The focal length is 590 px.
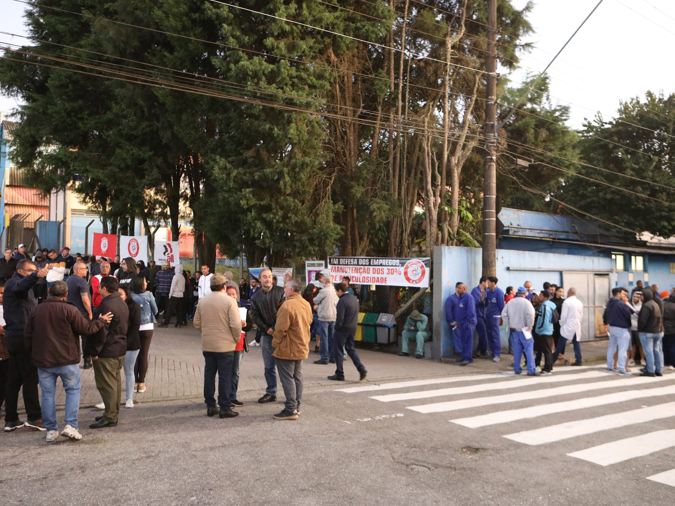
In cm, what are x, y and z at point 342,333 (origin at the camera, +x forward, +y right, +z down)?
(1076, 9, 147)

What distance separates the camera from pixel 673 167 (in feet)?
83.1

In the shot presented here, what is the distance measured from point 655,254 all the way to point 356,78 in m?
16.9

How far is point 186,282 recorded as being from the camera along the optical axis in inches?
708

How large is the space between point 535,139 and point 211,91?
13.4 meters

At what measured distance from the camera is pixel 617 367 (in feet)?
41.7

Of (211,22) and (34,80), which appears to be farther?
(34,80)

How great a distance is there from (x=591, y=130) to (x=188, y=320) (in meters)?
19.8

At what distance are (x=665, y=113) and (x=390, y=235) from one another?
15.0 metres

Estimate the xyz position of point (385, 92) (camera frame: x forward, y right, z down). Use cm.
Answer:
(1777, 146, -485)

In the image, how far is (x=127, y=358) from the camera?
7.99 meters

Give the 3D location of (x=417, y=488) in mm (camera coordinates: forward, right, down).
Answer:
(5230, 709, 2103)

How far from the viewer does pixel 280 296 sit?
8.96 m

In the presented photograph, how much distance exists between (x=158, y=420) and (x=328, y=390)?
316 cm

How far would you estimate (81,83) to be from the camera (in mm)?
20395

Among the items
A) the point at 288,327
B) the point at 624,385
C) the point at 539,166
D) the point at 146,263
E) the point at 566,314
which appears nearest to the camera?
the point at 288,327

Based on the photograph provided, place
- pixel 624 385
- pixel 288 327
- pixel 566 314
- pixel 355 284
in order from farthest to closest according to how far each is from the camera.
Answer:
pixel 355 284 > pixel 566 314 > pixel 624 385 > pixel 288 327

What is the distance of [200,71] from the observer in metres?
17.1

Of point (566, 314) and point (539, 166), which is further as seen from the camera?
point (539, 166)

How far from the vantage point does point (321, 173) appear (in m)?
17.4

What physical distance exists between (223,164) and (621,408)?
10773 millimetres

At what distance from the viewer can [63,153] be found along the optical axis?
19.4 metres

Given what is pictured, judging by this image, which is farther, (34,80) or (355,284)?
(34,80)
